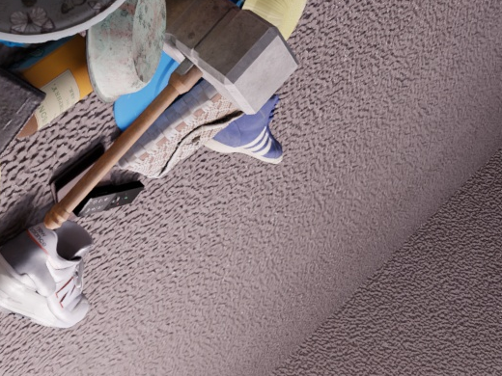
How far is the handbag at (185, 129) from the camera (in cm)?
116.6
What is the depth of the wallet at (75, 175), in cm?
114.3
